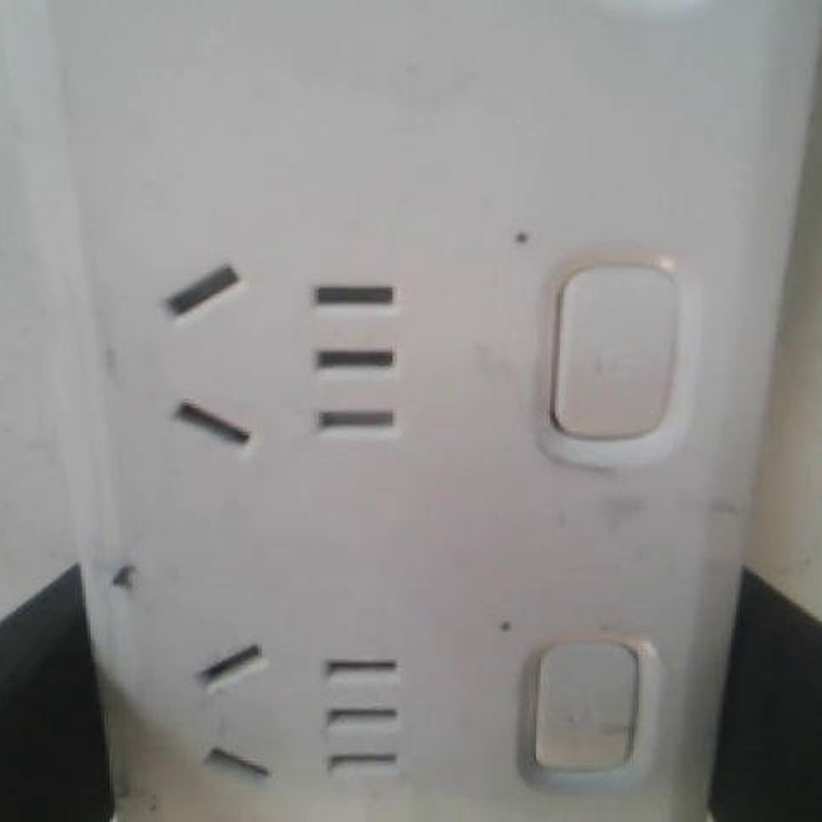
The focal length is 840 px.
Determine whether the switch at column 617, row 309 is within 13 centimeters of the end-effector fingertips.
yes
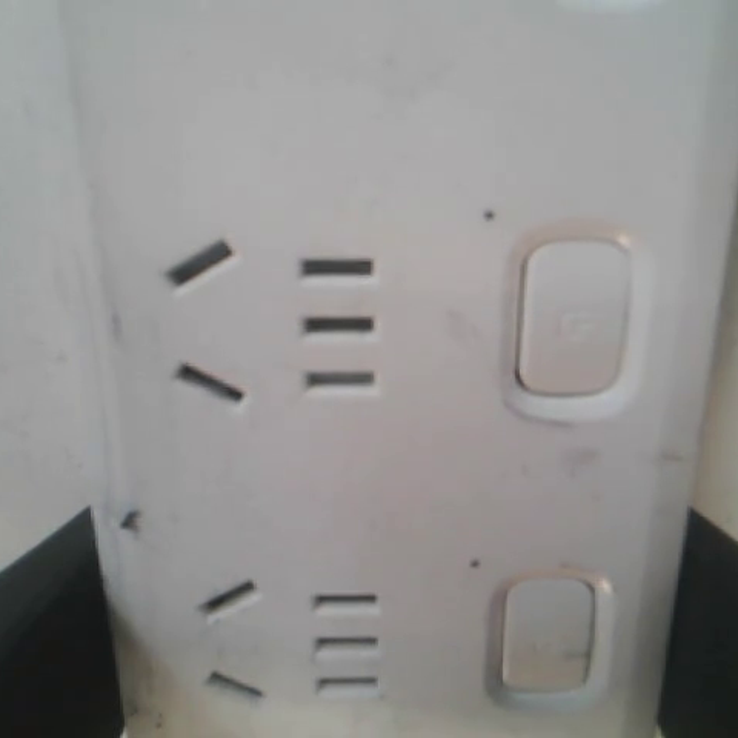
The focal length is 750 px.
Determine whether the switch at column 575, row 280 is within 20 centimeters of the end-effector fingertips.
yes
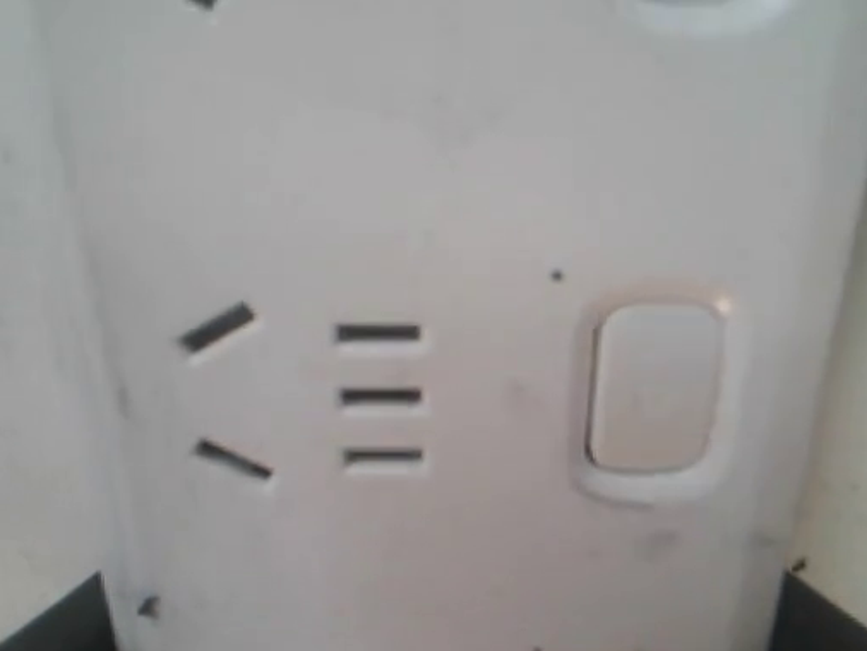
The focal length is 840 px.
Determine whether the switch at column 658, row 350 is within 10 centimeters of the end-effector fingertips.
yes
